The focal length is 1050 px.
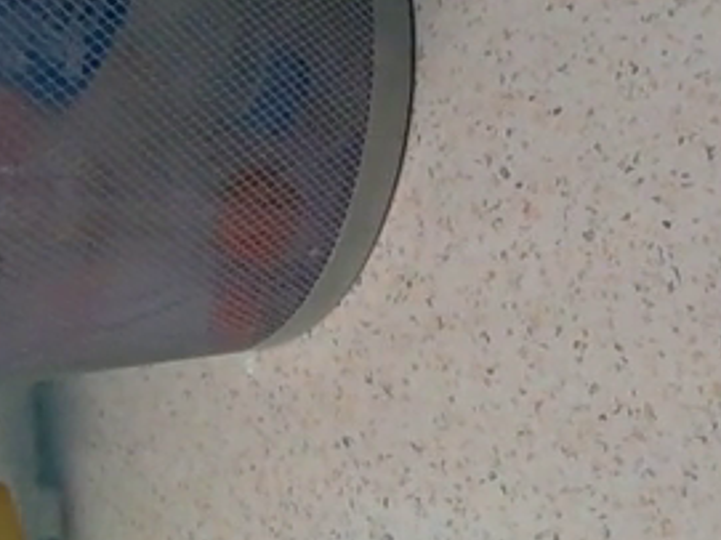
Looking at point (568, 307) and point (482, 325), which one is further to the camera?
point (482, 325)

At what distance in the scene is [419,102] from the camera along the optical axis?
1.174ft

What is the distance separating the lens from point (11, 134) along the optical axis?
28.4cm

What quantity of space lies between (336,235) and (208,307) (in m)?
0.049

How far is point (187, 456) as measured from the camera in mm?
488

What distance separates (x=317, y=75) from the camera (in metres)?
0.336

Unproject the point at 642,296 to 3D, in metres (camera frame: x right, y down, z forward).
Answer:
(0.077, 0.007, 0.280)

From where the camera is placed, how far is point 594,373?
0.965 feet

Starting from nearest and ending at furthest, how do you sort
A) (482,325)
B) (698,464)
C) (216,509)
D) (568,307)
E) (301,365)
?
(698,464) → (568,307) → (482,325) → (301,365) → (216,509)

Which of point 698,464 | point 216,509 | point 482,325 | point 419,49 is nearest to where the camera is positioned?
point 698,464

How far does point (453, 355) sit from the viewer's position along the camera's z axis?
0.342 m

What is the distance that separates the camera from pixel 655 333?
0.276 m

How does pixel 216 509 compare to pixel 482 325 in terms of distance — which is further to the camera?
pixel 216 509

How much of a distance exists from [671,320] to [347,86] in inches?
5.27

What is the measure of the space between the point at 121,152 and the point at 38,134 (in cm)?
2.5

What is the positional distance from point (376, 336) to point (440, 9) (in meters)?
0.117

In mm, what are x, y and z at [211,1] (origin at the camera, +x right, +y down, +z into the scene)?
(-45, -81, 312)

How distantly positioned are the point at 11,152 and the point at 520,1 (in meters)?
0.155

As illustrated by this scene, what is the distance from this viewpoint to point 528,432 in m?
0.315

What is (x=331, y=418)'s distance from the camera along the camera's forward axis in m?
0.397

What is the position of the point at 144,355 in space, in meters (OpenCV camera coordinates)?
(-0.072, 0.028, 0.368)

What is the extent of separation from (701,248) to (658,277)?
0.016 meters

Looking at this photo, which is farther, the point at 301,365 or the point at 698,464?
the point at 301,365
